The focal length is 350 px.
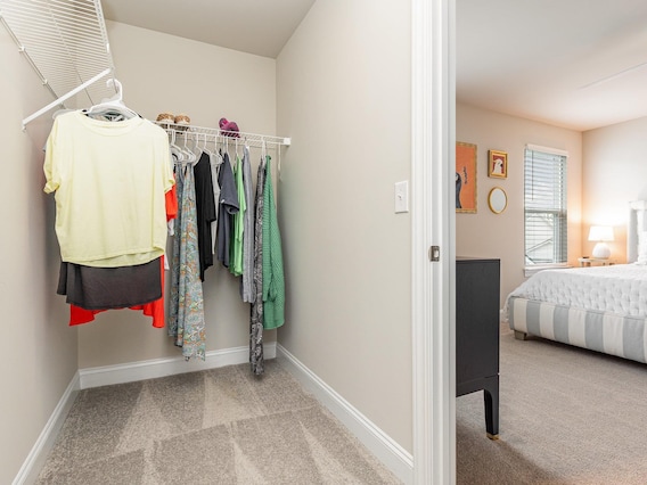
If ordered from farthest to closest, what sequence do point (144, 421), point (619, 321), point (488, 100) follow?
1. point (488, 100)
2. point (619, 321)
3. point (144, 421)

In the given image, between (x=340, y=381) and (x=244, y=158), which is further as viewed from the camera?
(x=244, y=158)

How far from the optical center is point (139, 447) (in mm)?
1586

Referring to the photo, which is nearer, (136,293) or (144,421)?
(136,293)

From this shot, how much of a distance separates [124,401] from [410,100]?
2.24 m

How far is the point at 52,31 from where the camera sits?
4.77 ft

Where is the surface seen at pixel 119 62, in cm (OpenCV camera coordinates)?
(-137, -121, 229)

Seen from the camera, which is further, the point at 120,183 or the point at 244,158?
the point at 244,158

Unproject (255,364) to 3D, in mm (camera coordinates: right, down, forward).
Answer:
(-457, 819, 2324)

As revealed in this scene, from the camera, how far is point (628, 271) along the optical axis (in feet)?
11.3

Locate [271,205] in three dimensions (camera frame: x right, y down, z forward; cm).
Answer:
(-36, -25, 238)

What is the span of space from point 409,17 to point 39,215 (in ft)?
5.84

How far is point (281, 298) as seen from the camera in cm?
242

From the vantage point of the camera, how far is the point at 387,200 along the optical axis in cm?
151

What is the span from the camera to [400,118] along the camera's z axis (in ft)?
4.66

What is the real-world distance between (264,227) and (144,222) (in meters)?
0.93

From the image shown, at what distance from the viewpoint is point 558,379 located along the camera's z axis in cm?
252

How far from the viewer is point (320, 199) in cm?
208

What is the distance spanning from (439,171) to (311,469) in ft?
4.29

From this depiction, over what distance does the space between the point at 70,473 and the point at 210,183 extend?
1.59 m

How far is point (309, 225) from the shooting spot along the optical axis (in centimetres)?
223

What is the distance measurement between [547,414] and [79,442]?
2.44 meters

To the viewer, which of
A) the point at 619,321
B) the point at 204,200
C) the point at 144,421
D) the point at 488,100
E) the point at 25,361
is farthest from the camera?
the point at 488,100
